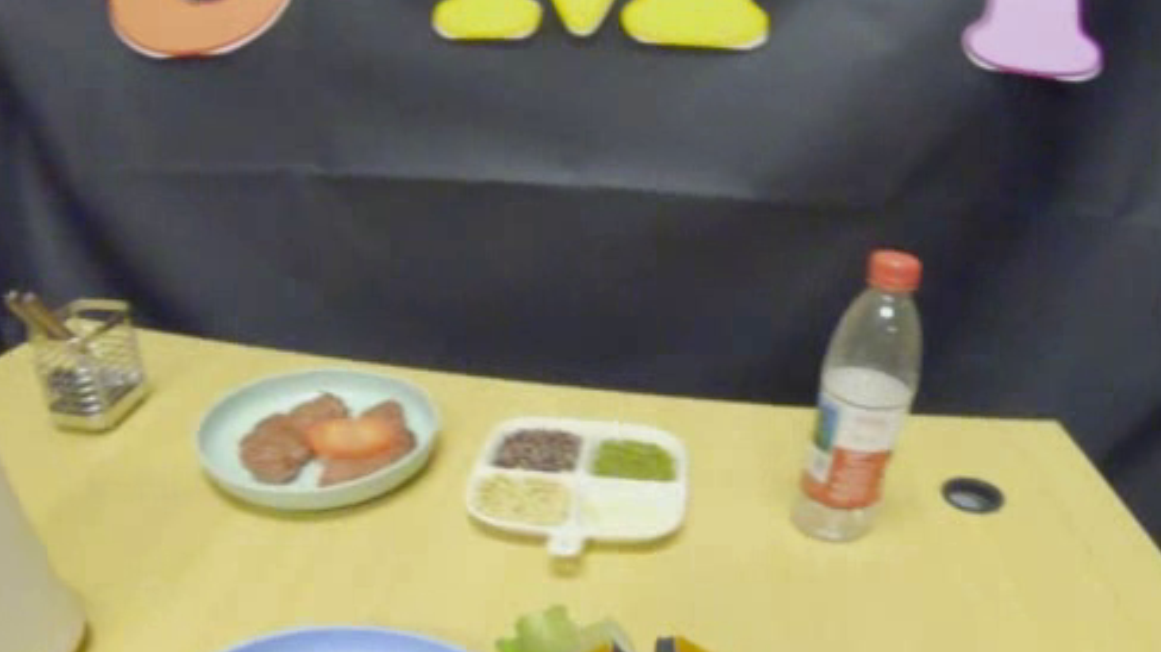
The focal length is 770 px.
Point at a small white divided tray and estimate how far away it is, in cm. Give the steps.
Location: (581, 481)
Endpoints: (470, 482), (689, 493)
Size in the image = √((689 - 470)² + (493 - 482)²) = 219 px
Real size ≈ 16.5 cm
Depth = focal length · real size / size in the image = 770 · 16.5 / 219 = 58.0 cm
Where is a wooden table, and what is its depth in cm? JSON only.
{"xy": [1038, 631], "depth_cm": 42.8}
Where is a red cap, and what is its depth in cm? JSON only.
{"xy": [893, 274], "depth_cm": 47.4}
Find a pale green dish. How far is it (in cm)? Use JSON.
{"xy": [317, 439], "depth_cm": 56.2}
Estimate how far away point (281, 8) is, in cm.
73.9
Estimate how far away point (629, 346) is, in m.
0.88
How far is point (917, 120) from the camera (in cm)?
78.6
